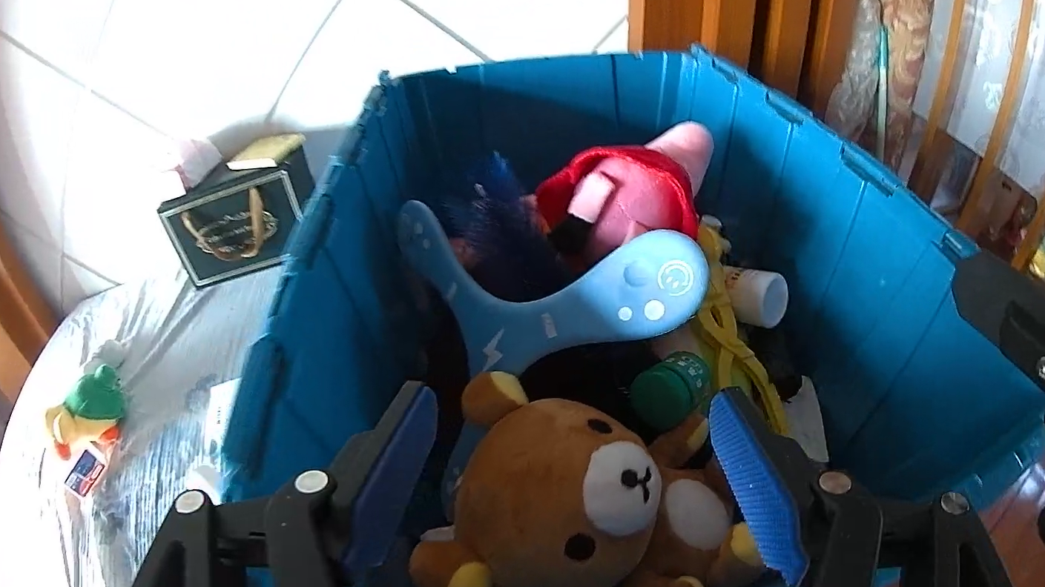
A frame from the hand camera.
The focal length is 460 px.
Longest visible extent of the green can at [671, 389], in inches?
2.3 in
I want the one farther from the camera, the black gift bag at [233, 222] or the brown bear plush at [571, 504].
the black gift bag
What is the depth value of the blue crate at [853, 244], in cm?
30.8 cm
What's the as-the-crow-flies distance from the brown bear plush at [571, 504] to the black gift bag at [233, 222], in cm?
70.7 cm
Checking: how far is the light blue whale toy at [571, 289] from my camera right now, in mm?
266 mm
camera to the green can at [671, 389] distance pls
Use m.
0.276 m
